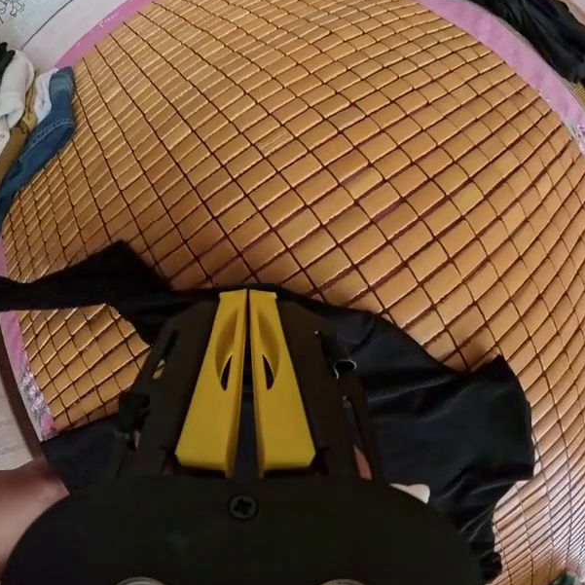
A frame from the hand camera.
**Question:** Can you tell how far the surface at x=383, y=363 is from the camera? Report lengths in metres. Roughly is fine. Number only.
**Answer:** 0.29

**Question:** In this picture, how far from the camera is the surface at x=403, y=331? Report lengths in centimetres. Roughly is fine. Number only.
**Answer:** 29

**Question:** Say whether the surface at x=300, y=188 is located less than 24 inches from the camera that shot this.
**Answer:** yes

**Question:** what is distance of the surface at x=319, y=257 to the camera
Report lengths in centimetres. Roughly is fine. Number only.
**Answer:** 30

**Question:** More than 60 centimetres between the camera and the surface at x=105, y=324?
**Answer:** no

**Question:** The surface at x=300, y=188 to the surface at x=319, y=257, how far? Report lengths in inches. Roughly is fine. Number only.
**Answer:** 3

